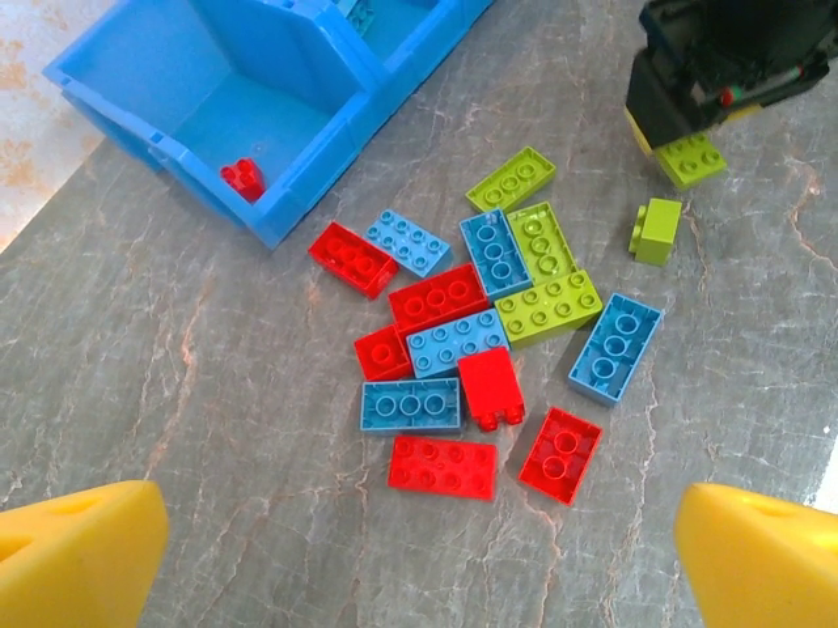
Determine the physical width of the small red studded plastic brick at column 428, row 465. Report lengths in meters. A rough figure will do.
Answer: 0.03 meters
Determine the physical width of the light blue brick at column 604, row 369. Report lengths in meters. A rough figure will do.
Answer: 0.03 meters
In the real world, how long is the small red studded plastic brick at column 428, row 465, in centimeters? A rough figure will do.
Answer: 6 centimeters
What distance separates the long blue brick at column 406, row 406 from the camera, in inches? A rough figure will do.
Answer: 13 inches
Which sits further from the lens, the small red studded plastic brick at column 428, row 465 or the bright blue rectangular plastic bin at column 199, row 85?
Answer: The bright blue rectangular plastic bin
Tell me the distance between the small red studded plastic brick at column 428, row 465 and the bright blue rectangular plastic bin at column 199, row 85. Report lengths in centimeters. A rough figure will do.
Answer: 45 centimeters
